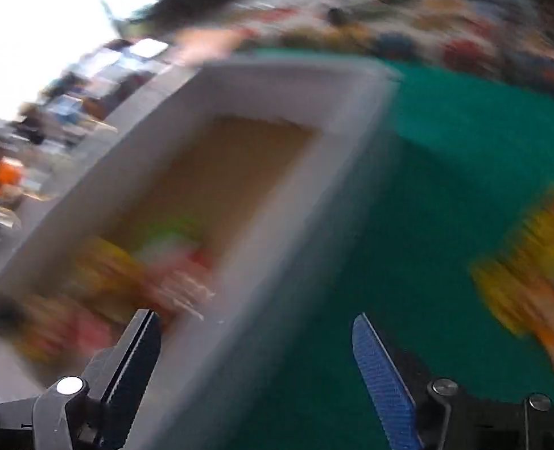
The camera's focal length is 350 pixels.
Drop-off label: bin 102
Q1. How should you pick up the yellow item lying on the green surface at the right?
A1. Close the gripper gently around it, since it may be a soft packet that could get crushed.

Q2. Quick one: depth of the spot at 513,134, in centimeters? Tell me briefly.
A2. About 37.0 cm from the camera.

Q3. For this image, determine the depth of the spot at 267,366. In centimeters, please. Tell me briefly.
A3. 27.9 cm, roughly.

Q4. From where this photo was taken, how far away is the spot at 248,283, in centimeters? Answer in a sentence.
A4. The depth is 22.4 cm.

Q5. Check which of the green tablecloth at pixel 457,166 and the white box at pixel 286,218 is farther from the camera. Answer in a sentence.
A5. My answer is the green tablecloth.

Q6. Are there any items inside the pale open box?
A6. Yes, there are.

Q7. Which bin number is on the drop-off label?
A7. Bin 102

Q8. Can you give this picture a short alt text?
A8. A blurry view from a robot gripper over a pale open container with colorful items on a green surface.

